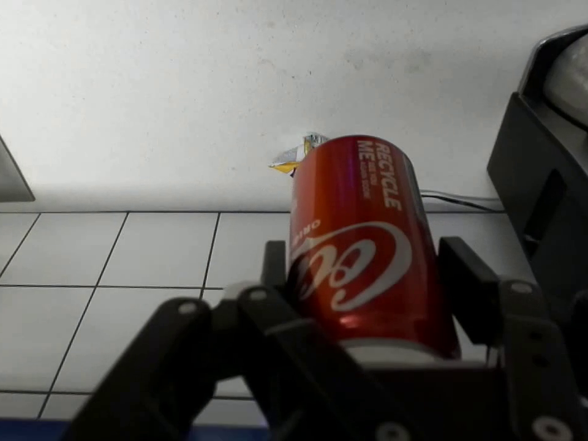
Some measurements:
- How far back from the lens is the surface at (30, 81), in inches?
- It's about 29.7 inches away.
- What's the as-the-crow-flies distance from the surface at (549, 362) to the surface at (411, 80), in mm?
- It comes to 711 millimeters.
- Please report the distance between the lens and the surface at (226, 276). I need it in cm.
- 82.7 centimeters.
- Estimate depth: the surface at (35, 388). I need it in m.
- 0.683 meters or so.
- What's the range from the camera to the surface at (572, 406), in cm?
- Looks like 7.5 centimeters.
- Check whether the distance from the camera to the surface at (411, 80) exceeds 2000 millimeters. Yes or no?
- no
